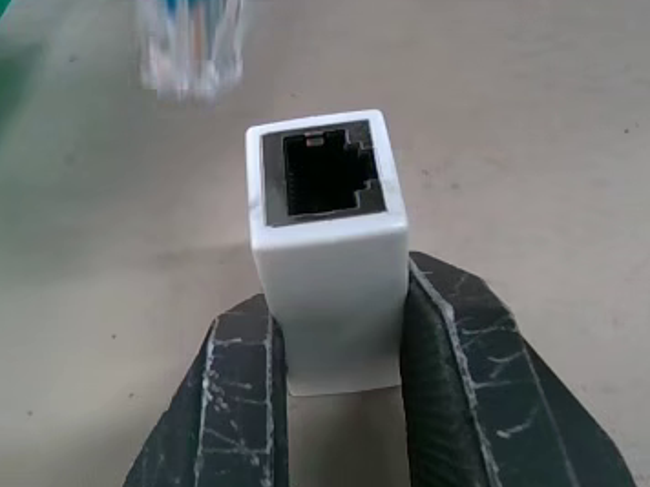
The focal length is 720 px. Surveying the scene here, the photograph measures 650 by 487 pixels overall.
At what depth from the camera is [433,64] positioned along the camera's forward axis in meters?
0.138

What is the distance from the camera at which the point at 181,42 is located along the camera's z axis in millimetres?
75

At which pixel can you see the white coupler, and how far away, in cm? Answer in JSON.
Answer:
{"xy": [324, 256], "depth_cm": 8.1}

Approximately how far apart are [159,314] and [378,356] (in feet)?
0.114

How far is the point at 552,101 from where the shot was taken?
0.130m

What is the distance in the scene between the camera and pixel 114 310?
110 mm

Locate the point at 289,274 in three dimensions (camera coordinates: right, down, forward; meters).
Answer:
(-0.004, 0.004, 0.083)

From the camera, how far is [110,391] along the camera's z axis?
101mm

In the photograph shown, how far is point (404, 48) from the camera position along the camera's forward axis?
0.466 feet

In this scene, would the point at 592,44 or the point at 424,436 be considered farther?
the point at 592,44

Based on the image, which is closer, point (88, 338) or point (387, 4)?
point (88, 338)

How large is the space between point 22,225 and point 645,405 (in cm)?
10.1

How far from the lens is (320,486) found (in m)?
0.089

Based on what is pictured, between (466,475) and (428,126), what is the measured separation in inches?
3.05

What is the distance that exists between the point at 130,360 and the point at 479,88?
0.255 ft

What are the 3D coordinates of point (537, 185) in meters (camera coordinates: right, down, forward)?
(0.034, -0.009, 0.118)

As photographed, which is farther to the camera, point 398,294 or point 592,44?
point 592,44

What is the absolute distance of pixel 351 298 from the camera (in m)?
0.087

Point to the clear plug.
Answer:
(187,35)
